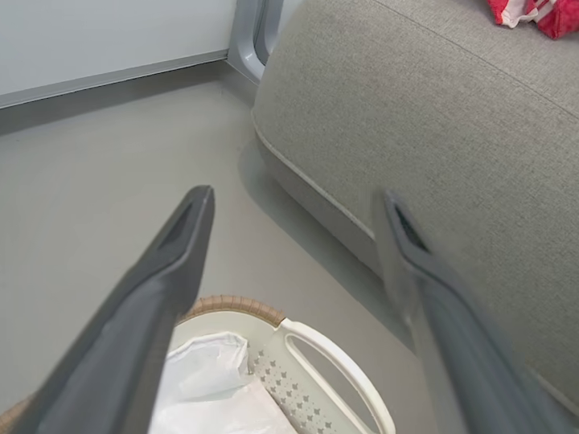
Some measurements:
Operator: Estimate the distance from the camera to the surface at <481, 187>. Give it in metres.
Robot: Maybe 0.349 m.
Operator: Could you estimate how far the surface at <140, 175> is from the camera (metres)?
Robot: It's about 0.560 m away.
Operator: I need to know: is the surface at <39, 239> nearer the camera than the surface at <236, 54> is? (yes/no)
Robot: Yes.
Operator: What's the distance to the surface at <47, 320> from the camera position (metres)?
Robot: Depth: 0.406 m.
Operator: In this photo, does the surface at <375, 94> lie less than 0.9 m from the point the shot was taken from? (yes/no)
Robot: Yes.
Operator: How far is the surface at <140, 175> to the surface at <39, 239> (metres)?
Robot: Close to 0.156 m.
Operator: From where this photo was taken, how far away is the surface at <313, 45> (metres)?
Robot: Roughly 0.404 m from the viewpoint.
